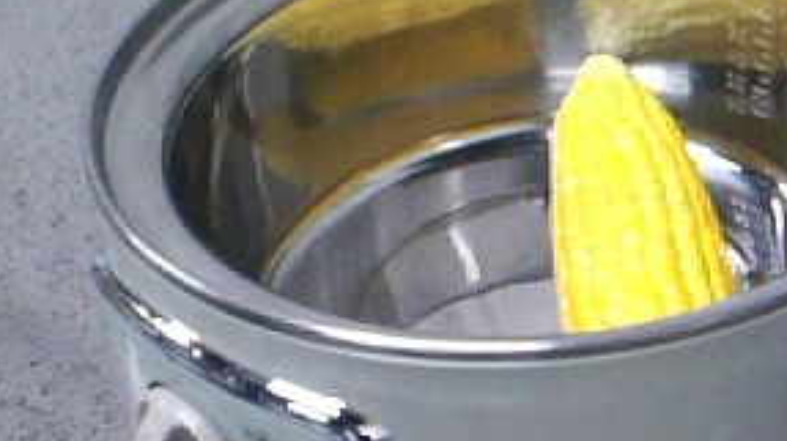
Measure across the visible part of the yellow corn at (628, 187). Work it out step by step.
Physical size: about 4.7 cm
Edge pixels: (549, 201), (703, 175)
Size in pixels = sqrt((703 - 549)^2 + (201 - 175)^2) = 156 px
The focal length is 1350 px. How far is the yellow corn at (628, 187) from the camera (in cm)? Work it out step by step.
Depth = focal length * physical size / size in pixels = 1350 * 4.7 / 156 = 40.7 cm
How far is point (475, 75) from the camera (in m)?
0.462
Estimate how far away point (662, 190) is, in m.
0.388
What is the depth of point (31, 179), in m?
0.574
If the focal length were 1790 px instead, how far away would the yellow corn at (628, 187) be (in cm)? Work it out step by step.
Depth = focal length * physical size / size in pixels = 1790 * 4.7 / 156 = 53.9 cm
